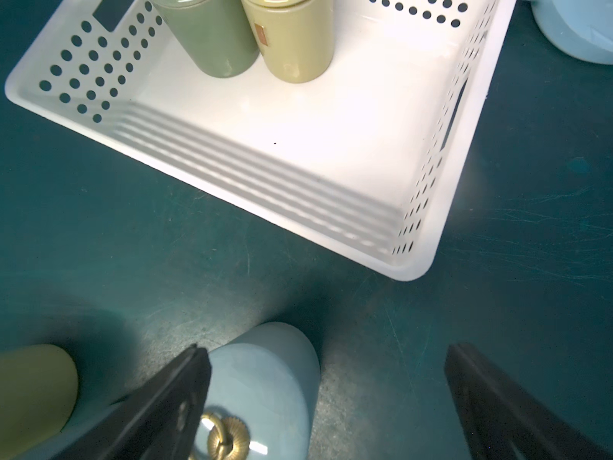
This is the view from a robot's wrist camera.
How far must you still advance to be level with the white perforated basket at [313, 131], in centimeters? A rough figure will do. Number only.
22

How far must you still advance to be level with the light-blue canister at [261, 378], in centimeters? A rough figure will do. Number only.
3

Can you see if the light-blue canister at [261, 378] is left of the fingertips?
yes

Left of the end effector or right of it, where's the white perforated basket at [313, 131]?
left

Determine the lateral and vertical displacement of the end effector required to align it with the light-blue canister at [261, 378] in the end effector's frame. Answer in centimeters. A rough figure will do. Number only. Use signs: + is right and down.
[-3, 5]

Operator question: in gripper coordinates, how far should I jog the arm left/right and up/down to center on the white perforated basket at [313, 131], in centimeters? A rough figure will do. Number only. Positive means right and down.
[-1, -4]

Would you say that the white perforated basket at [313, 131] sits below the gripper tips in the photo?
no

